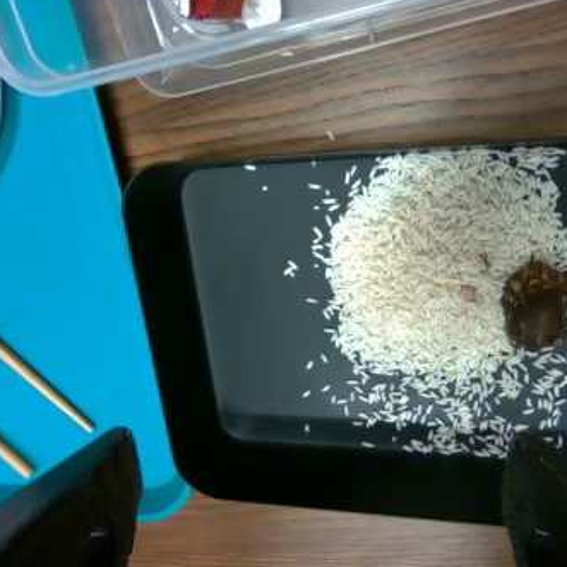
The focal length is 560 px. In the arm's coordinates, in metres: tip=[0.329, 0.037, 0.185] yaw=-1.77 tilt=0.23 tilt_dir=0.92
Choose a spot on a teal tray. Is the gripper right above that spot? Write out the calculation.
Teal tray: at (24, 250)
Going straight down, the gripper lands at: (402, 207)
Error right in the picture ≈ -0.223 m
Error up in the picture ≈ -0.042 m
Picture right, in the arm's axes = (cos(yaw), sin(yaw)) = (cos(-1.77), sin(-1.77)) = (-0.198, -0.980)
Picture up, in the arm's axes = (-sin(yaw), cos(yaw)) = (0.980, -0.198)
Move = error right * picture right + error up * picture up = -0.223 * (-0.198, -0.980) + (-0.042) * (0.980, -0.198) = (0.003, 0.227) m
New position = tip + move = (0.329, 0.037) + (0.003, 0.227) = (0.332, 0.264) m
Length of the move = sqrt(0.003^2 + 0.227^2) = 0.227 m
Lined up (within 0.02 m)? 0.227 >= 0.02, so no
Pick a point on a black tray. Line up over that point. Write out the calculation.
Black tray: at (218, 230)
Going straight down, the gripper lands at: (402, 207)
Error right in the picture ≈ -0.097 m
Error up in the picture ≈ -0.020 m
Picture right, in the arm's axes = (cos(yaw), sin(yaw)) = (cos(-1.77), sin(-1.77)) = (-0.198, -0.980)
Picture up, in the arm's axes = (-sin(yaw), cos(yaw)) = (0.980, -0.198)
Move = error right * picture right + error up * picture up = -0.097 * (-0.198, -0.980) + (-0.020) * (0.980, -0.198) = (0.000, 0.099) m
New position = tip + move = (0.329, 0.037) + (0.000, 0.099) = (0.329, 0.136) m
Length of the move = sqrt(0.000^2 + 0.099^2) = 0.099 m
Lined up before the move (within 0.02 m)? 0.099 >= 0.02, so no
